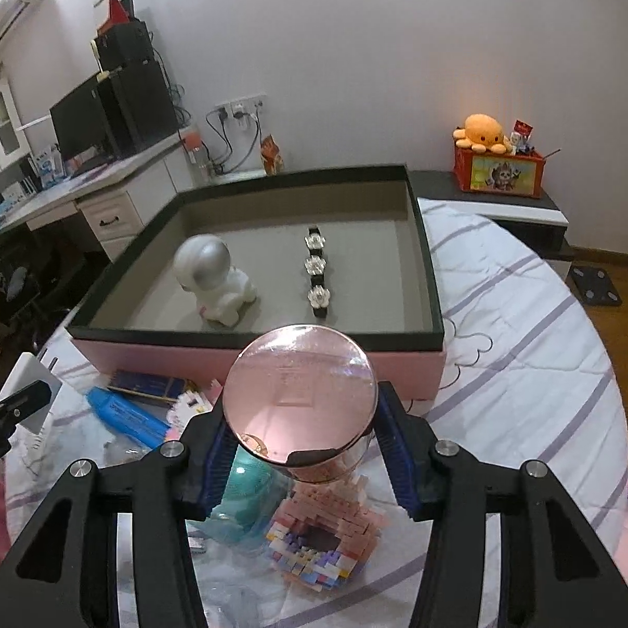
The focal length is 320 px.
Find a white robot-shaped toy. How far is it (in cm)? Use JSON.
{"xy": [204, 270], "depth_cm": 22.3}
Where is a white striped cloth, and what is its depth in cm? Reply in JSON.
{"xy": [539, 394], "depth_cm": 16.0}
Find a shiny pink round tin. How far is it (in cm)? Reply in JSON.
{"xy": [300, 392], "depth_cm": 9.0}
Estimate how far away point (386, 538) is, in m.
0.13
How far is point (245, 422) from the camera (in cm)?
8.7
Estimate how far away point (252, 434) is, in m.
0.08
